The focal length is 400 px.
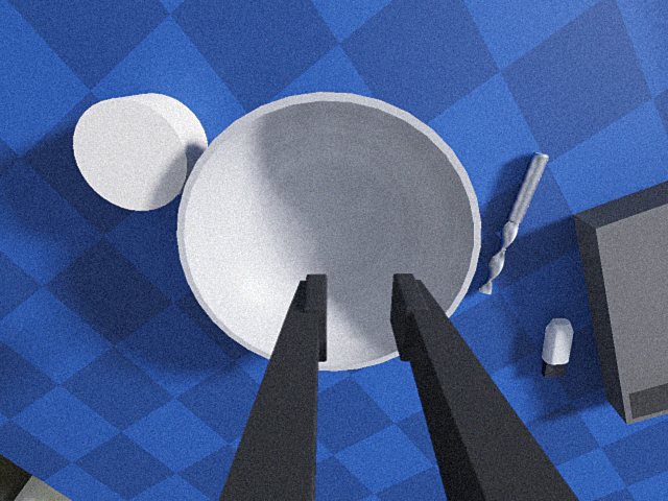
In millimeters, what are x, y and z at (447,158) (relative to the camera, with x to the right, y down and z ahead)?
(45, -36, 159)

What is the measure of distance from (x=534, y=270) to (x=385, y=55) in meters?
0.139

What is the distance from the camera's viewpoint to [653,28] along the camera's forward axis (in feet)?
0.574

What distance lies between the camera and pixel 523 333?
0.242m

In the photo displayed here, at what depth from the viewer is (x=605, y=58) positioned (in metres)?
0.180

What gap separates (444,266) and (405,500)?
0.697ft

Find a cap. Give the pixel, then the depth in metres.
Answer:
[138, 149], 0.166 metres

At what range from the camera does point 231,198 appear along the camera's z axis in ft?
0.630

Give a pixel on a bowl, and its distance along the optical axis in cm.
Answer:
(327, 216), 20.7 cm

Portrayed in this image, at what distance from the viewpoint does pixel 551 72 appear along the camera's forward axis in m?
0.182

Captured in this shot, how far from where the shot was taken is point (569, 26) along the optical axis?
17.5 centimetres

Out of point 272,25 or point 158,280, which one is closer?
point 272,25

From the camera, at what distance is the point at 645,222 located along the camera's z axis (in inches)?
8.23

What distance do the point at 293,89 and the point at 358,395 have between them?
18.8 cm

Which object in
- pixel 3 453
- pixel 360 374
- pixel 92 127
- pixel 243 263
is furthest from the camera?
pixel 3 453

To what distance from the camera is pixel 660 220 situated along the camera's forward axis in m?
0.209

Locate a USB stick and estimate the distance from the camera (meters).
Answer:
(556, 348), 0.234 meters

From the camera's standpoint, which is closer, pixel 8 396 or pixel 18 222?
pixel 18 222

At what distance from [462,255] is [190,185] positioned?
122 millimetres

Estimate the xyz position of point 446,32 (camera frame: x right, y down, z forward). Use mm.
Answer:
(49, -95, 176)
